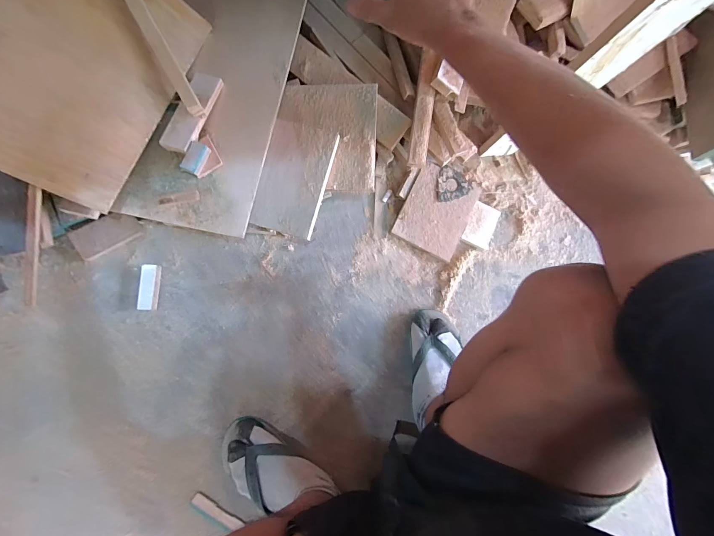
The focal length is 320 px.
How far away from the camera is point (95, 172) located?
0.50 m

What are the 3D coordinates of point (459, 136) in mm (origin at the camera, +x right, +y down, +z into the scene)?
(186, -239, 579)

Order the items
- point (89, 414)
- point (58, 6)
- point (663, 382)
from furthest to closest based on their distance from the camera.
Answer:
point (89, 414) → point (58, 6) → point (663, 382)

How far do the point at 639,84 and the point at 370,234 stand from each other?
0.61m

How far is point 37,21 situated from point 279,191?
1.267ft

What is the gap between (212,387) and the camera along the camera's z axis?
1.939 feet

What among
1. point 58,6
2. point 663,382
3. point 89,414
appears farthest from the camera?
point 89,414

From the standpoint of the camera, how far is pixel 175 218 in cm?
55.0

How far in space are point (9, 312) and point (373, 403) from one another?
27.42 inches

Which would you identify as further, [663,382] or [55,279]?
[55,279]

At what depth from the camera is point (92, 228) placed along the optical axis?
0.58m

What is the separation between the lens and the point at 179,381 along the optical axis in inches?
23.03

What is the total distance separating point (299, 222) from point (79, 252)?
1.355 feet

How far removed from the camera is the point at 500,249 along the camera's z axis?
679mm

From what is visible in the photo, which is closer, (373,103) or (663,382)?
(663,382)

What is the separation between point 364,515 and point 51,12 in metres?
0.79

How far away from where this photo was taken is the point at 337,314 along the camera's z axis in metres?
0.62

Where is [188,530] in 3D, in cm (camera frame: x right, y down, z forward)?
(-30.1, 46.7, 57.0)

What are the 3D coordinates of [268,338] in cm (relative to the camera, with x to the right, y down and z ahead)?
(-17.0, 13.4, 61.0)

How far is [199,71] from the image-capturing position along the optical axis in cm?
56.8

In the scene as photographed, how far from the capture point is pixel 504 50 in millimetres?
289

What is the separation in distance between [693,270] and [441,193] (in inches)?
19.94

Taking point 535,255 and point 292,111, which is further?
point 535,255
